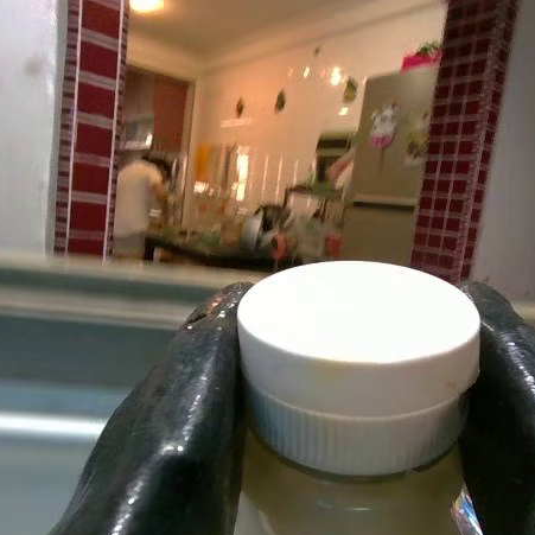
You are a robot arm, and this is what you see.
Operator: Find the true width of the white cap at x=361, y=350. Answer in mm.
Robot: Roughly 33 mm
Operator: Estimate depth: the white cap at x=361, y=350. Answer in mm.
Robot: Roughly 62 mm
